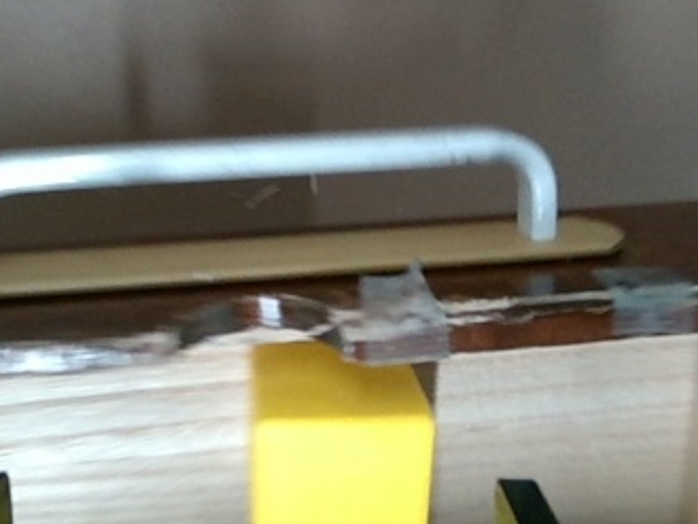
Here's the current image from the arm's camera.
How far does the camera sit from the handle at <236, 160>? Roughly is fine. Tell me briefly. Answer: Estimated at 0.18 m.
Between the handle at <236, 160> and the block at <340, 463>, what's the distance? Roughly is fine. Tell me briefly. Answer: Straight line: 0.08 m.
Depth of pixel <315, 357> from the viewer? Roughly is fine. Tell me briefly. Answer: Looks like 0.23 m.
Kindly provide the distance between pixel <391, 486> and pixel <105, 58>. Roughly is fine. Tell me briefly. Answer: About 0.22 m apart.
The block at <340, 463> closer than 0.5 m to the lens? (yes/no) Answer: Yes.
Depth order question: does pixel <228, 60> come after pixel <391, 486> going away from the camera? (yes/no) Answer: Yes.
